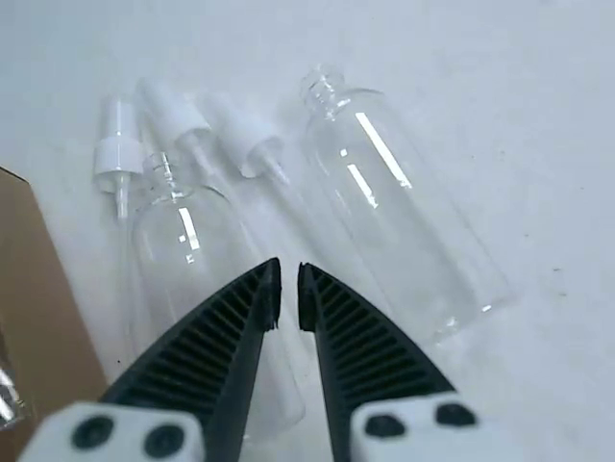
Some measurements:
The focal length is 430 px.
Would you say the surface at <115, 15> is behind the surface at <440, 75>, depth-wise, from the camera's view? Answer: yes
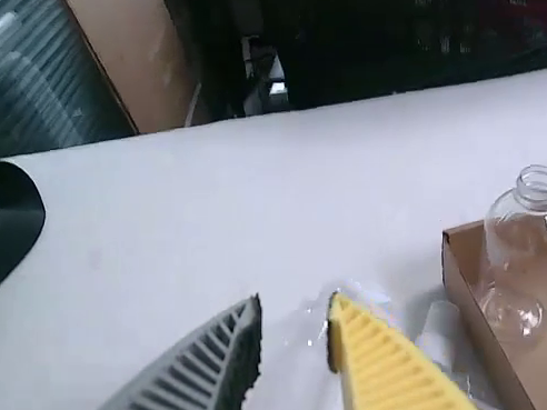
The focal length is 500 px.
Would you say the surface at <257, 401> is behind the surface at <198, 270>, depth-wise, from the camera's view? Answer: no
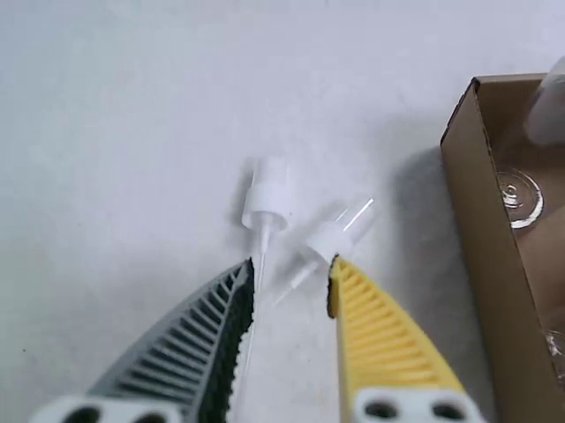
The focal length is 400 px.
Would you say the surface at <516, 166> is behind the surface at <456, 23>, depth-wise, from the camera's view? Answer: no
